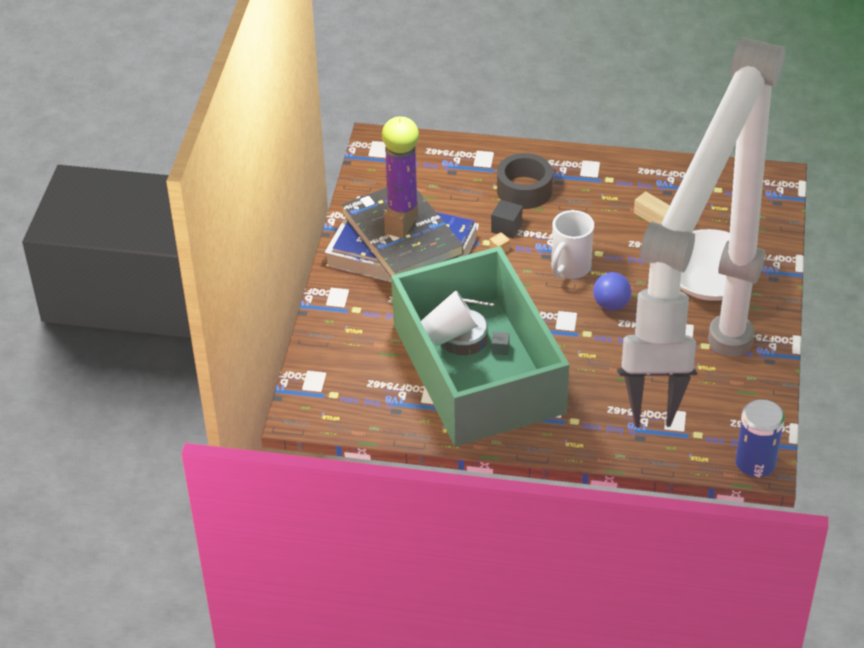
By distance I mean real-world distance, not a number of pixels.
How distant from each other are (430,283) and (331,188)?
1.500m

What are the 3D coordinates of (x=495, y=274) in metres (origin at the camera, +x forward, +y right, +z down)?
(3.247, 0.111, -0.086)

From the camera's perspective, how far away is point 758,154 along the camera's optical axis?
2.820 m

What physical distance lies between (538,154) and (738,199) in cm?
72.0

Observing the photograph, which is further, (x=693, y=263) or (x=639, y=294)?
(x=693, y=263)

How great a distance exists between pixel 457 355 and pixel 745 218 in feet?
1.845

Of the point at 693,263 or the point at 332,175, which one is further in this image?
the point at 332,175

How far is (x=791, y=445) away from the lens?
3.047 m

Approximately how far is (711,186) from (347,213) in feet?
3.016

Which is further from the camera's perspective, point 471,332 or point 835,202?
point 835,202

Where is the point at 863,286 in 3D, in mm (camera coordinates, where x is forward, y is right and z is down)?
(4382, 1016, -88)

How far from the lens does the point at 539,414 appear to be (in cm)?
308.0

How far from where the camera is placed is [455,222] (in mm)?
3372

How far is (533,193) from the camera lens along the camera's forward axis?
135.18 inches

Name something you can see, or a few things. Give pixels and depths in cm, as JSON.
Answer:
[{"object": "book", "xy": [409, 250], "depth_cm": 328.9}]

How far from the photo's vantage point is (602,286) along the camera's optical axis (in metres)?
3.231

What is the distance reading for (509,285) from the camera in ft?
10.480

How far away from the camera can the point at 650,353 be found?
265.5cm
